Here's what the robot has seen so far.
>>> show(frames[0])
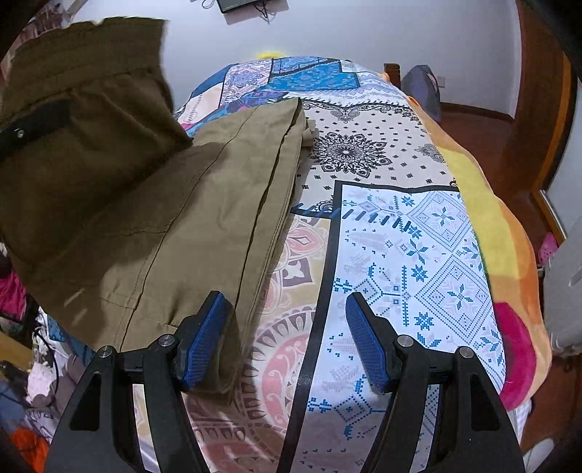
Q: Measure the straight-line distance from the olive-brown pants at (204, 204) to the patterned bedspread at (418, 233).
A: ~17.1 centimetres
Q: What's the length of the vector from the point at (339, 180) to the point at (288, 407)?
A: ~19.3 centimetres
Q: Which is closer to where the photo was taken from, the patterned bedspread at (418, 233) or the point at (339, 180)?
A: the patterned bedspread at (418, 233)
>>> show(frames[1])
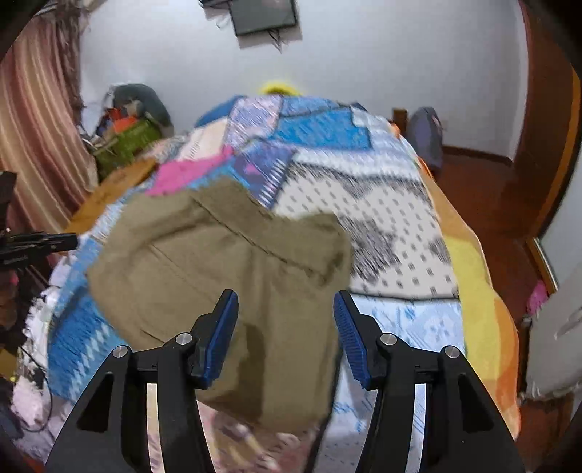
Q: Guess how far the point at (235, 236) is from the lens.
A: ~20.2 centimetres
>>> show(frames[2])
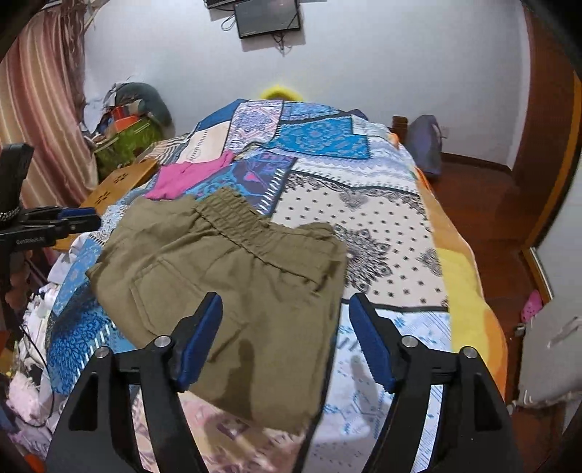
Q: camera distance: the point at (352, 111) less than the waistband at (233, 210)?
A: no
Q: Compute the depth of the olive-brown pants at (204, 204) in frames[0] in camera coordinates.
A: ~16.0 centimetres
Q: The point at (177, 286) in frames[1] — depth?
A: ~16.5 centimetres
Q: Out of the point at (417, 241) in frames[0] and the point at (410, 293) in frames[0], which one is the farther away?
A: the point at (417, 241) in frames[0]
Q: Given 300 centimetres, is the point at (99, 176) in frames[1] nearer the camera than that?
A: yes
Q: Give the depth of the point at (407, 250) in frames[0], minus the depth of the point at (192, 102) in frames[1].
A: -121.9 centimetres
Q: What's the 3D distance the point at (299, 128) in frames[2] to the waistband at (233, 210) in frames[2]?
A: ~49.0 centimetres
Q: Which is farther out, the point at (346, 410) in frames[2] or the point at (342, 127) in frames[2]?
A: the point at (342, 127) in frames[2]
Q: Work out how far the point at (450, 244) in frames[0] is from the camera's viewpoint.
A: ~14.6 centimetres
